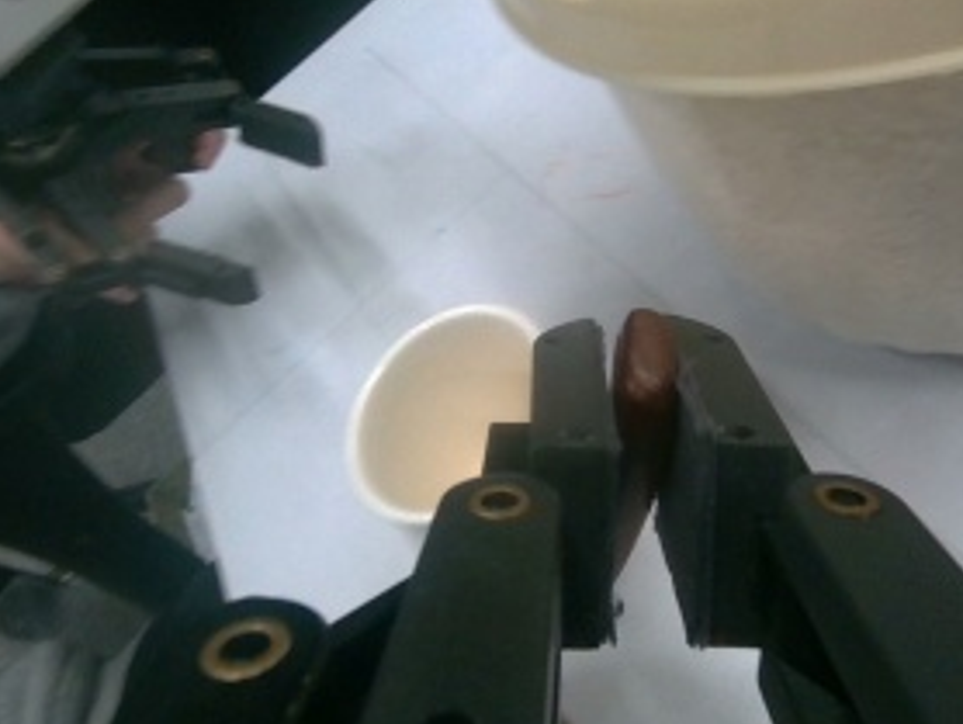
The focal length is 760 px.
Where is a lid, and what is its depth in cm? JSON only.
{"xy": [704, 8], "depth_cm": 10.7}
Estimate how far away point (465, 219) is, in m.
0.345
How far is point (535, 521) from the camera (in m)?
0.068
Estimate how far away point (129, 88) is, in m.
0.308
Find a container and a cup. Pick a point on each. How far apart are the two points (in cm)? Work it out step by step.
Container: at (961, 112), depth ≈ 11.9 cm
Cup: at (445, 386), depth ≈ 22.6 cm
Gap in the image plane ≈ 11.0 cm
Depth gap = 22.6 - 11.9 = 10.7 cm
Distance = √(gap in the image plane² + depth gap²) = √(11.0² + 10.7²) = 15.3 cm
